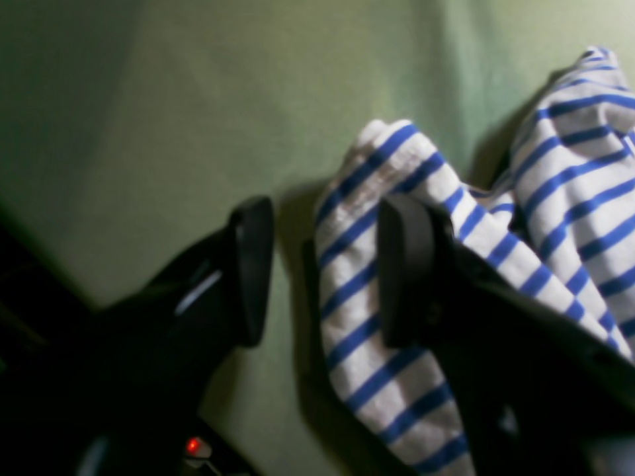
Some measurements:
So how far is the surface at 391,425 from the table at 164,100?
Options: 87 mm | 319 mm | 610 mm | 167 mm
167 mm

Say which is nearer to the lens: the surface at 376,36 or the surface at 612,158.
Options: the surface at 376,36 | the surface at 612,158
the surface at 612,158

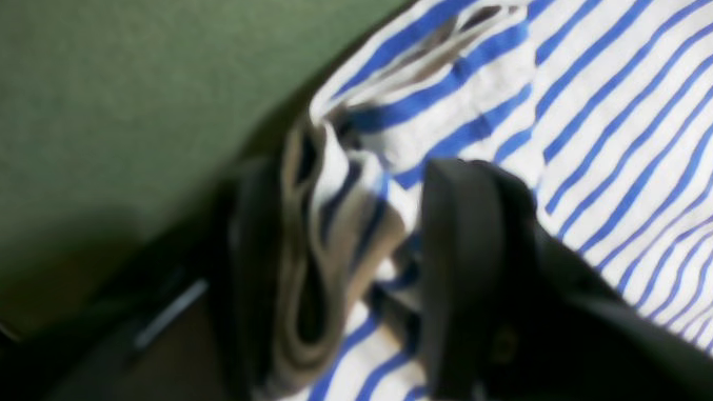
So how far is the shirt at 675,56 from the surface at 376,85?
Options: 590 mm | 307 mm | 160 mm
160 mm

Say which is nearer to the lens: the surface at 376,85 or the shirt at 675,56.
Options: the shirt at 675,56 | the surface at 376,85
the surface at 376,85

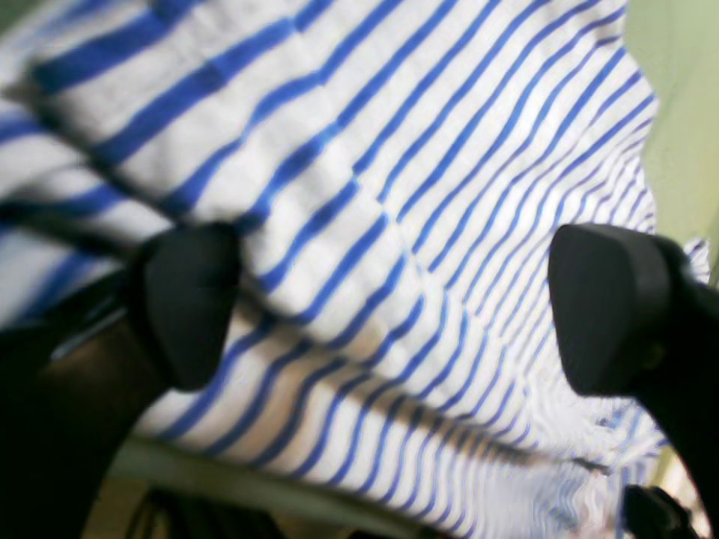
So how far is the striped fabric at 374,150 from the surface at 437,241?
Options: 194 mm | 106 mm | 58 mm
58 mm

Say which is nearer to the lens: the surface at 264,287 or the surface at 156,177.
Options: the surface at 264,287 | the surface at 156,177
the surface at 156,177

